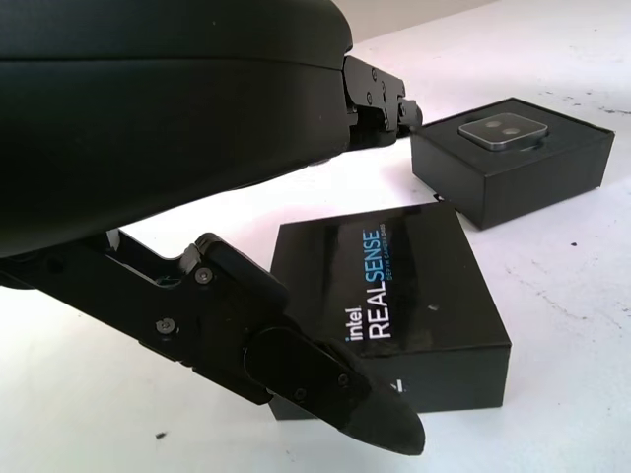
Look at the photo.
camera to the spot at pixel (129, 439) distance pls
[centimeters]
Close to 18.4 cm.
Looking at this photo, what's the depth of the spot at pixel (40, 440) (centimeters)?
Close to 18.9 cm.
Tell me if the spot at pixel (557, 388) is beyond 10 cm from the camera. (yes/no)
yes
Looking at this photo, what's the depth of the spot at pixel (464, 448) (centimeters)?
Roughly 15.0 cm from the viewpoint.
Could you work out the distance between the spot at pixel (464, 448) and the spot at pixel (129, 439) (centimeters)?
15.2 cm
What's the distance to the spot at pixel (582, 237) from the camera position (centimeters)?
Somewhere near 21.6 cm.
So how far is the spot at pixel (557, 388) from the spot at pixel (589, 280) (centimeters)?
~6.5 cm
